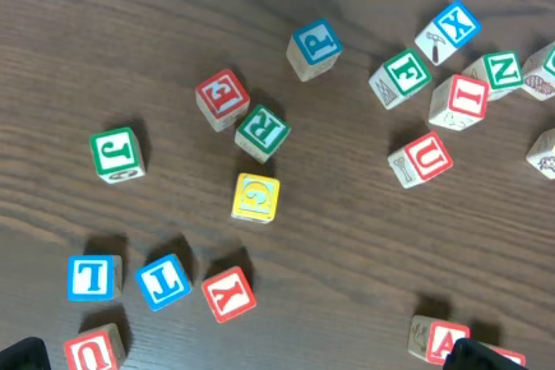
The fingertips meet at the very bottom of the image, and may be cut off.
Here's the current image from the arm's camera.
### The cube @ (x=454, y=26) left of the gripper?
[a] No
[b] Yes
a

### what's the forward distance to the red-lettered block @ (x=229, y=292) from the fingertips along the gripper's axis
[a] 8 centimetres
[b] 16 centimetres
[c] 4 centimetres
b

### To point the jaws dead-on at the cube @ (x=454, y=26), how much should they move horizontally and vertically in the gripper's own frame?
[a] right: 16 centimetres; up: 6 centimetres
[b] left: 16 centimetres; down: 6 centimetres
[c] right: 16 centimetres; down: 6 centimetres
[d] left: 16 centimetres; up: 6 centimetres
a

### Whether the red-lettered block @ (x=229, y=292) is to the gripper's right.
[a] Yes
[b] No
b

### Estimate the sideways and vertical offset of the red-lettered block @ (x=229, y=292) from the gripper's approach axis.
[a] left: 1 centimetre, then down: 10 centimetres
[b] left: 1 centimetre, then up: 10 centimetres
a

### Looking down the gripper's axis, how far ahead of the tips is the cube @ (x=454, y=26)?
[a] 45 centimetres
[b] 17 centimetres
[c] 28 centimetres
c

